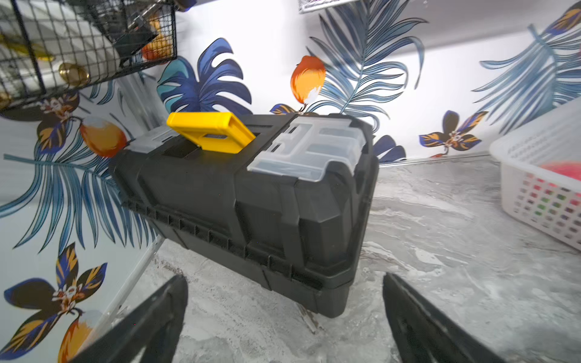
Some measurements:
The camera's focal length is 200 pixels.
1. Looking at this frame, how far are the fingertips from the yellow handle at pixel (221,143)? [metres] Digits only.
0.223
